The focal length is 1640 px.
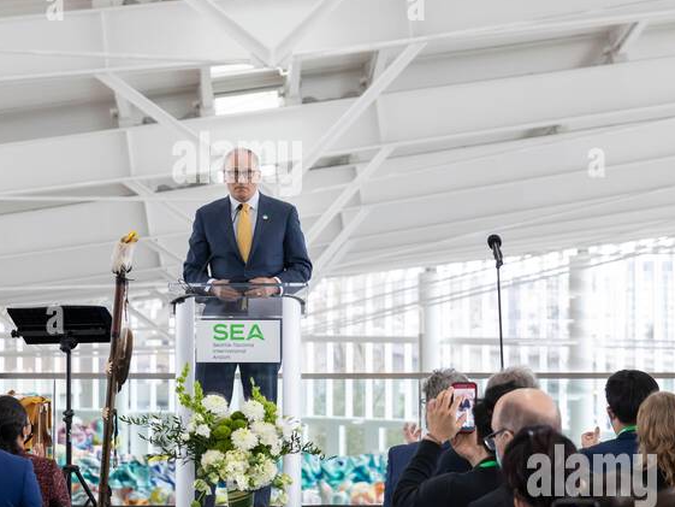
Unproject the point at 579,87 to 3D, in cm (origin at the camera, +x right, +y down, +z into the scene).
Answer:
(201, -138, 1377)

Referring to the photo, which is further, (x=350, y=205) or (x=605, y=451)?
(x=350, y=205)

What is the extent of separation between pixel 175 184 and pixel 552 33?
4.92 meters

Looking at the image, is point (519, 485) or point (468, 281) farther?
point (468, 281)

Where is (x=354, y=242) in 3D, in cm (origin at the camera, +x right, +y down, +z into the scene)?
(21, -14, 2094)

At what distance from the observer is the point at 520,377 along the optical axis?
553cm

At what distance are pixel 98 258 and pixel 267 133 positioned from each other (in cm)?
530

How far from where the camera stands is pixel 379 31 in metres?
11.1

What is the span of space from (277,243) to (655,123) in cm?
1036

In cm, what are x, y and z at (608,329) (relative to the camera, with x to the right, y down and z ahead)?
(653, 183, 4018)

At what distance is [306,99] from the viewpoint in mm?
14665

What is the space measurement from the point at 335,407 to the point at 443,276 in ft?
11.8

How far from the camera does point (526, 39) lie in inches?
553

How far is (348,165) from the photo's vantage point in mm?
17212

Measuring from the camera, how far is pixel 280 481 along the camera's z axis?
7250mm

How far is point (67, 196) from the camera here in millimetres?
14738

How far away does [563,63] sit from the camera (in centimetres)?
1463

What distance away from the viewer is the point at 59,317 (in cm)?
815

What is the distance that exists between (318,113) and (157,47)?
307 centimetres

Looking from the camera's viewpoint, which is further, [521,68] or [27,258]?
[27,258]

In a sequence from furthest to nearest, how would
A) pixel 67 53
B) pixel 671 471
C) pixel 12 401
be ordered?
pixel 67 53, pixel 12 401, pixel 671 471

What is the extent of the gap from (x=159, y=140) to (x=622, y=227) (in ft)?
46.9

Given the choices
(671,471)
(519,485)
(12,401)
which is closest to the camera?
(519,485)
